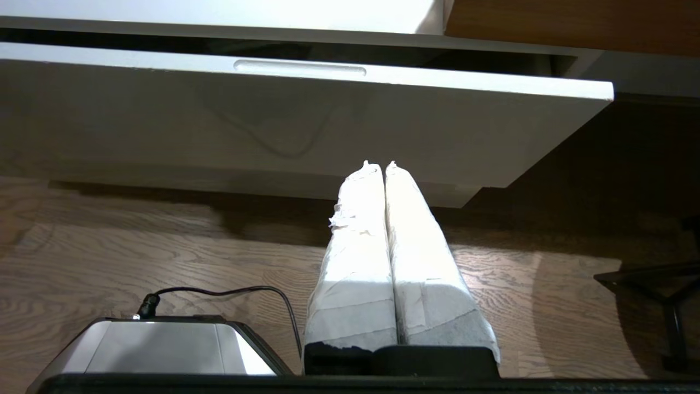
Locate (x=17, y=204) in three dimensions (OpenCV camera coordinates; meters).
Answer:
(-0.893, 0.018, 0.927)

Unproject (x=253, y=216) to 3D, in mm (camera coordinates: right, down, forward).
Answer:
(-253, 48, 902)

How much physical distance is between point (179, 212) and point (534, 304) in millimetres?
908

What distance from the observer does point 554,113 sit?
0.338m

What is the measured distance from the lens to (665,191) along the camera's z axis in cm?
92.4

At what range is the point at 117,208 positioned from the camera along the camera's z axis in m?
0.915

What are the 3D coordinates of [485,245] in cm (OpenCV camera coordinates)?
(32.6, 11.7, 86.3)

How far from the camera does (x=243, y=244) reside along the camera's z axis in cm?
88.1

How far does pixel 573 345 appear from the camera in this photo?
2.696 feet

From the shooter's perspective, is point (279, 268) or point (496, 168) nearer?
point (496, 168)

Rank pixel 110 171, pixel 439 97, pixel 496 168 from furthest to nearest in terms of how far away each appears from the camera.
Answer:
pixel 110 171
pixel 496 168
pixel 439 97

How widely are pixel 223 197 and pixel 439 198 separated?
1.795 ft

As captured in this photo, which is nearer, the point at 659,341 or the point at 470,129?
the point at 470,129

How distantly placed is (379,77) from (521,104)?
0.444 ft

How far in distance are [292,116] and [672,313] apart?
1059 mm

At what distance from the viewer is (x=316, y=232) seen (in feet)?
2.907

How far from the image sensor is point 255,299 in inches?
33.17

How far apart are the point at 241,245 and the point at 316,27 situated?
2.171 ft

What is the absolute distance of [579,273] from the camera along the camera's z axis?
860 millimetres

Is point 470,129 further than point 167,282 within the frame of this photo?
No

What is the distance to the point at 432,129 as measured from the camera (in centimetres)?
39.1

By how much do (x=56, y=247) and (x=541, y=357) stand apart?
121.9 centimetres

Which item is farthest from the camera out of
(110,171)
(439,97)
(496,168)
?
(110,171)
